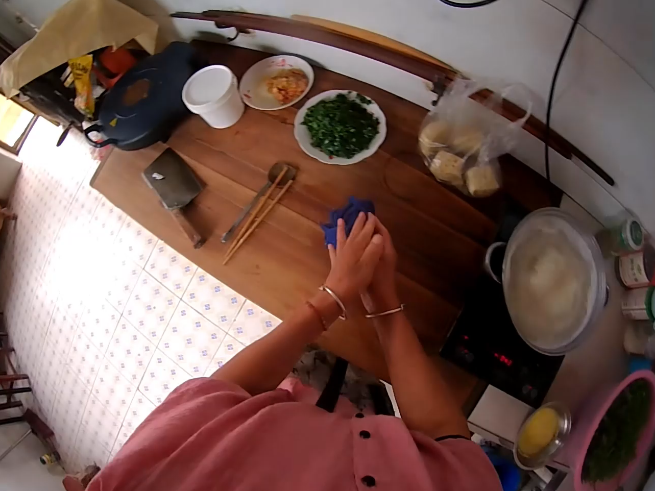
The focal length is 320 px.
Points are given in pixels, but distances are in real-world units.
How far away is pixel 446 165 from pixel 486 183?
0.101 m

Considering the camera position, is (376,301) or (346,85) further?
(346,85)

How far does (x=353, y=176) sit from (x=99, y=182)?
0.750m

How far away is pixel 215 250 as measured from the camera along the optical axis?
2.206 ft

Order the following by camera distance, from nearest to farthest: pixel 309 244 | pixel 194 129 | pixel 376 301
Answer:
1. pixel 376 301
2. pixel 309 244
3. pixel 194 129

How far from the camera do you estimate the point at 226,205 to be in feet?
2.255

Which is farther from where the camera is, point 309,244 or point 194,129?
point 194,129

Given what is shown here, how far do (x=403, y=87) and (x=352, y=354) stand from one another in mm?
614

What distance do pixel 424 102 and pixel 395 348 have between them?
55.1cm

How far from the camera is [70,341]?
4.948ft

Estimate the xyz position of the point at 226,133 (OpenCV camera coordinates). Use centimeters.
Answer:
(-24.9, -28.5, 73.3)

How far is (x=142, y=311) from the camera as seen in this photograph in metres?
1.490

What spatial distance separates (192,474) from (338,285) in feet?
0.935

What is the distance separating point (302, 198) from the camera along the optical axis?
0.680m

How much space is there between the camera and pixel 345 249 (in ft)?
1.442

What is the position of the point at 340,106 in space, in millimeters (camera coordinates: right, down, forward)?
(33, -305, 645)

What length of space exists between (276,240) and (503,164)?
21.28 inches

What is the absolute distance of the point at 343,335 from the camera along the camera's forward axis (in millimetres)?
612

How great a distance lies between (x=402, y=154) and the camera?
2.241 feet

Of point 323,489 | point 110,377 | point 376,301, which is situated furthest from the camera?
point 110,377

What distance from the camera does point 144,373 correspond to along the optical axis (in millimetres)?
1434

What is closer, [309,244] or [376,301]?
[376,301]

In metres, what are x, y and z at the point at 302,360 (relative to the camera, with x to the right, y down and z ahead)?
(-0.055, 0.272, 0.708)
